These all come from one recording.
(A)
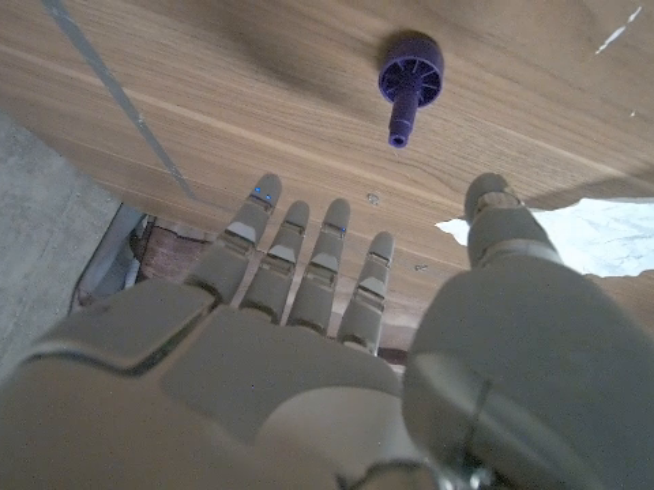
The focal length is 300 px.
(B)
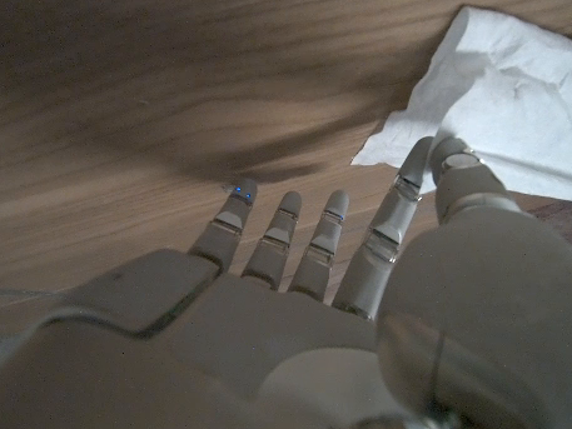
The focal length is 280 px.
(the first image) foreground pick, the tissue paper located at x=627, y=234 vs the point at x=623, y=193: point at x=623, y=193
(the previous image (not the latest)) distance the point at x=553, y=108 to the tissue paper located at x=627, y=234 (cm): 18.1
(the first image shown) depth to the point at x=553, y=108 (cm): 17.9
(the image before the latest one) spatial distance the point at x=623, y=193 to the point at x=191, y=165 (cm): 43.8
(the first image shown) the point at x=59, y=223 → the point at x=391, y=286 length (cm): 70.2
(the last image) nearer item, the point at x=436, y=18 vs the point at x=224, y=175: point at x=436, y=18
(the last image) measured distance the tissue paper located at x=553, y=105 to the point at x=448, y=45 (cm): 6.8
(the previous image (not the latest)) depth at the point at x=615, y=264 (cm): 32.8
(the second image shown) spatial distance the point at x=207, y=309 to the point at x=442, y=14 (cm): 13.3
